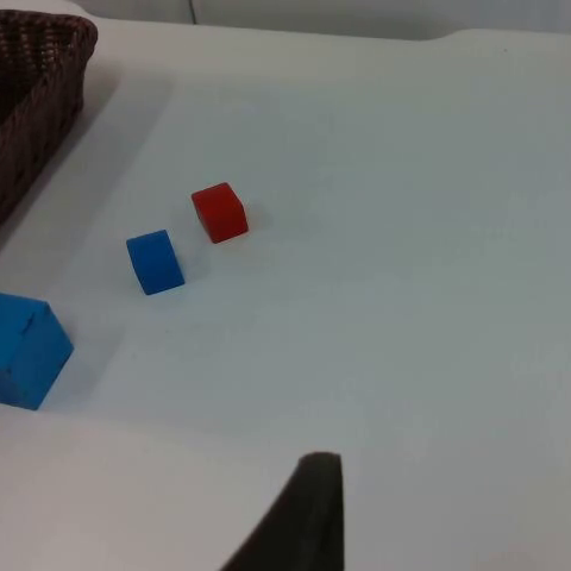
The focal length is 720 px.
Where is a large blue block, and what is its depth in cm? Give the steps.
Location: (24, 351)
Opposite edges: (33, 299), (33, 409)
Size in pixels = 409 - 299 = 110 px
Actual size ≈ 6.8 cm
Depth = focal length * actual size / size in pixels = 720 * 6.8 / 110 = 44.5 cm
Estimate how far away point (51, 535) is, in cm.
40.0
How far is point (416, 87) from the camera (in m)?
0.665
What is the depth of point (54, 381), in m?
0.465
